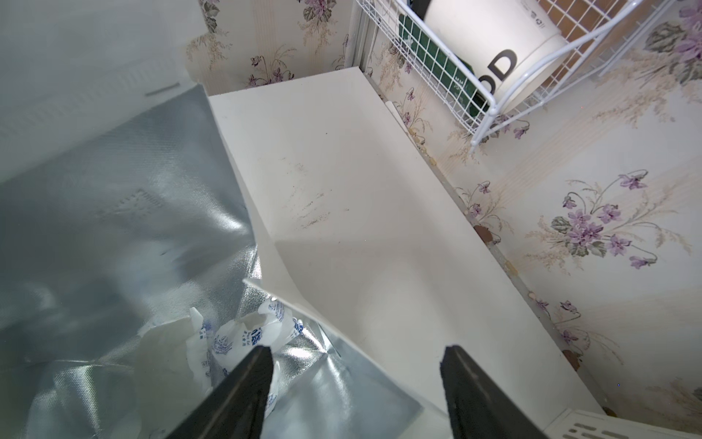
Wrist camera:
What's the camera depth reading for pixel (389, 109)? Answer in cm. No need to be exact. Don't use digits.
Fifty-five centimetres
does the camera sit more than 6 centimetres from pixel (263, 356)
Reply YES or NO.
YES
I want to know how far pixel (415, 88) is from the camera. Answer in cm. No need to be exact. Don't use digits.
Fifty centimetres
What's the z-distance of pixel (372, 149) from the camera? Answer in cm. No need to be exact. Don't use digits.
Forty-eight centimetres
